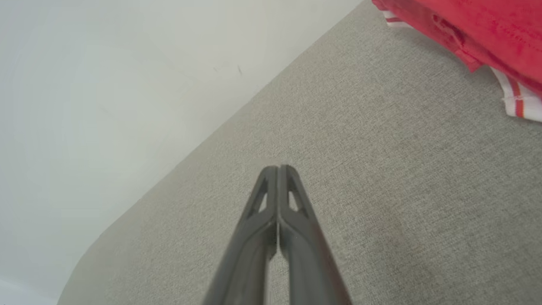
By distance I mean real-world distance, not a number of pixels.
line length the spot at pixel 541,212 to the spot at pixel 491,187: 3 cm
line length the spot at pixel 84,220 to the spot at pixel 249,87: 58 cm
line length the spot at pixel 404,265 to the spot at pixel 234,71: 51 cm
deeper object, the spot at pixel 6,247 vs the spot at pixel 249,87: the spot at pixel 6,247
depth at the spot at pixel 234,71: 59 cm
